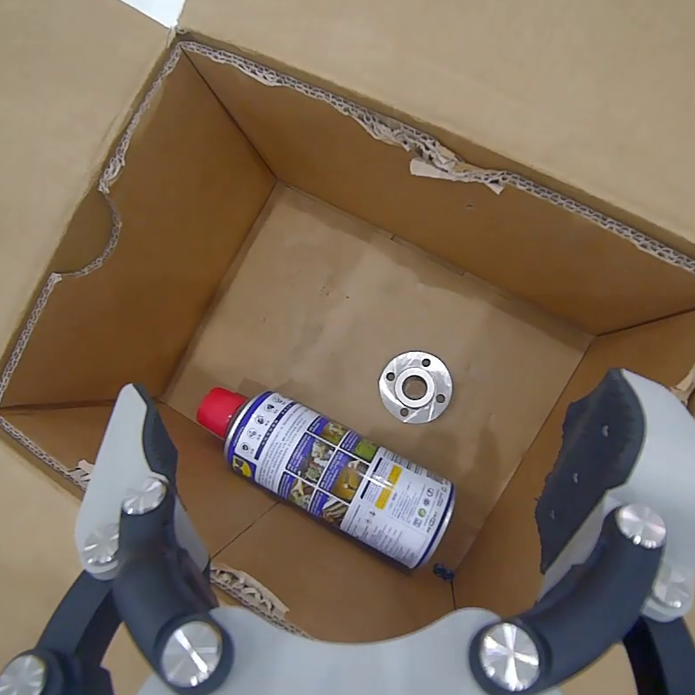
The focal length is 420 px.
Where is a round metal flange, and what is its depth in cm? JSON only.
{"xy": [417, 389], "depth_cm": 33.1}
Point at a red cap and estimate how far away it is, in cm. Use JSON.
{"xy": [221, 412], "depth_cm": 30.3}
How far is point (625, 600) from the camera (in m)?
0.064
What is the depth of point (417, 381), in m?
0.332
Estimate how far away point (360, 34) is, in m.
0.182
